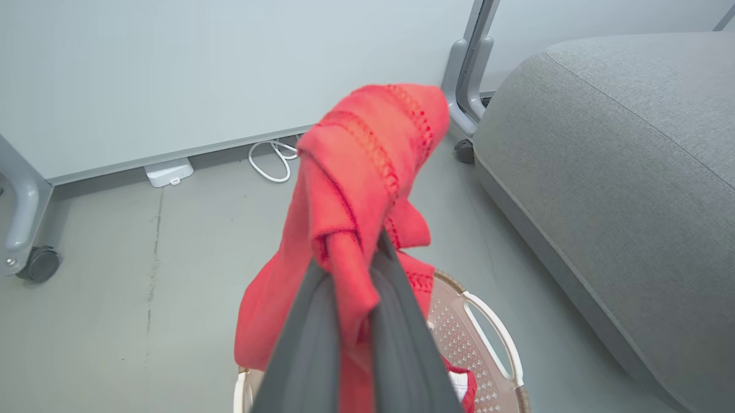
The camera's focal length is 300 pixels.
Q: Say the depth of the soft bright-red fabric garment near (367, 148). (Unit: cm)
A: Roughly 7cm from the viewpoint.
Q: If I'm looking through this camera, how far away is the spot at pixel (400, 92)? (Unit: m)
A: Approximately 0.08m.
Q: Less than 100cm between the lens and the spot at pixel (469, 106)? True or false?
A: true
